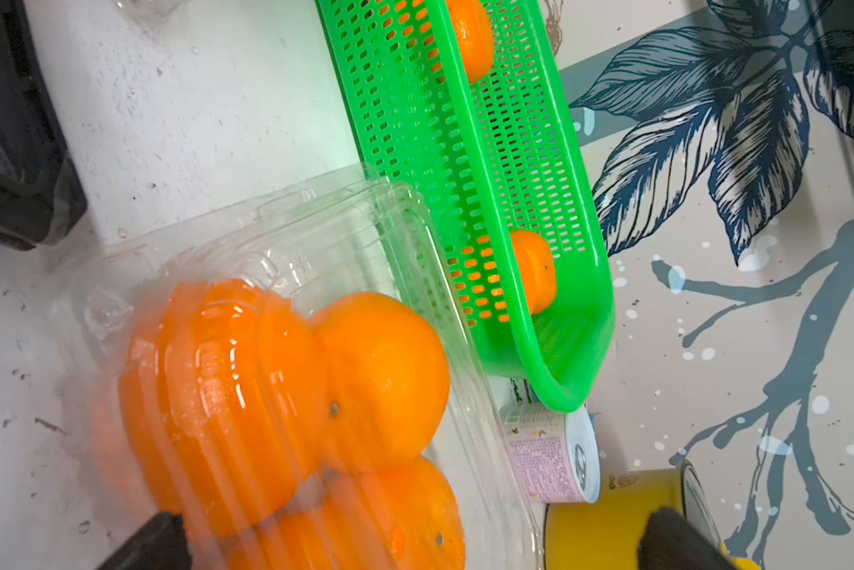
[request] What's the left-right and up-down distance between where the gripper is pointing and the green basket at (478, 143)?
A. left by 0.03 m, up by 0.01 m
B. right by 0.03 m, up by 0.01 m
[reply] B
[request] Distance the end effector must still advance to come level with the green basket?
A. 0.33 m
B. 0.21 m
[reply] B
